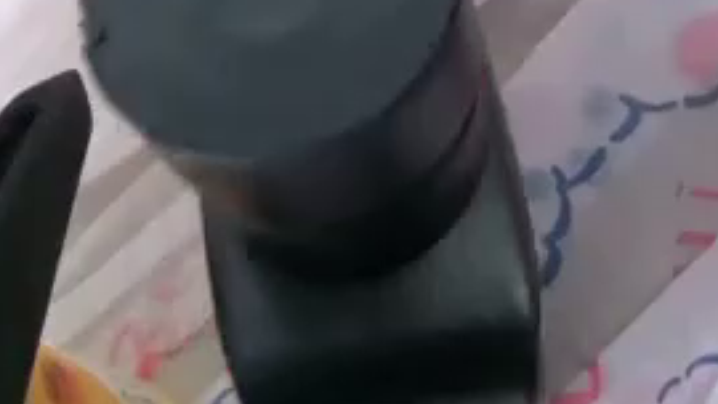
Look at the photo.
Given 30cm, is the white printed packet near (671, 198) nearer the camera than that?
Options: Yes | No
Yes
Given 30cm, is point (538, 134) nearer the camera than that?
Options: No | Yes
Yes
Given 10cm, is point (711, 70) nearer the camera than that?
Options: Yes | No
No
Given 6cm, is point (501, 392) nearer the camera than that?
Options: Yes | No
No
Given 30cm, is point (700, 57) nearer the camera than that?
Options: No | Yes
Yes
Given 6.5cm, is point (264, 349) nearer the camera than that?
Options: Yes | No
No
